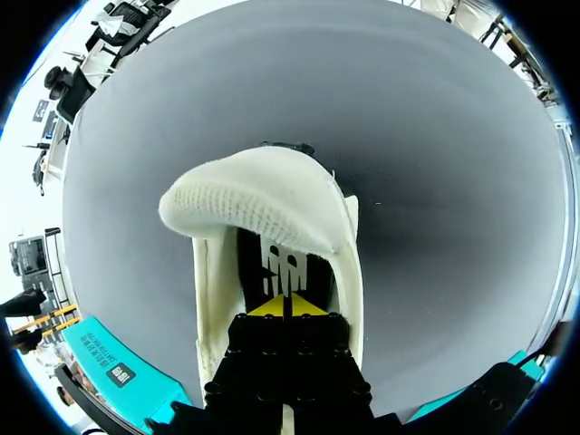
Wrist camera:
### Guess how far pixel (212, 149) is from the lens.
16.3 centimeters

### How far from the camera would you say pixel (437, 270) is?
13.4 centimeters

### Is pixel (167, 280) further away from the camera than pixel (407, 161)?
yes

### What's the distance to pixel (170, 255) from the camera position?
17.8 centimeters

